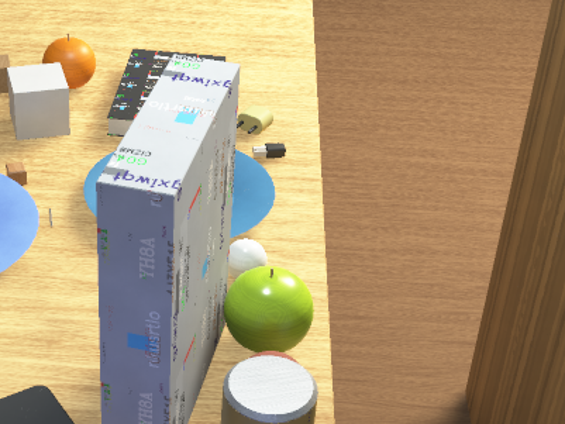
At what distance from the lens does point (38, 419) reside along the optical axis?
1.012 metres

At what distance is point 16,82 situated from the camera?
1.375m

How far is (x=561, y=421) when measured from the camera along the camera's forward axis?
161.2 centimetres

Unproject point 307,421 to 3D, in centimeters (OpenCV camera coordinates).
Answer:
(1.9, 16.1, 91.6)

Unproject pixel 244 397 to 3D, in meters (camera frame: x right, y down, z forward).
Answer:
(-0.029, 0.142, 0.909)

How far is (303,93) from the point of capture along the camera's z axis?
1530mm

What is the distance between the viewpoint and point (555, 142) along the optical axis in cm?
172.3

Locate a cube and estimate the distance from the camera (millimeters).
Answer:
(38, 100), 1370 millimeters

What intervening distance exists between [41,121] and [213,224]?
1.556ft

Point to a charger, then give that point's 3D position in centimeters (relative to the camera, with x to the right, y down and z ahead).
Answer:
(255, 119), at (-3.2, -11.2, 142.6)

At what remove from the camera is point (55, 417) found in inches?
39.95

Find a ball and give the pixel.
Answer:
(245, 257)

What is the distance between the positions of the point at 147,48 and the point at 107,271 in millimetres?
784

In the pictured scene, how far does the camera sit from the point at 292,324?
42.33 inches

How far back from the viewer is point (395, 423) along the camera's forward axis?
215.8cm
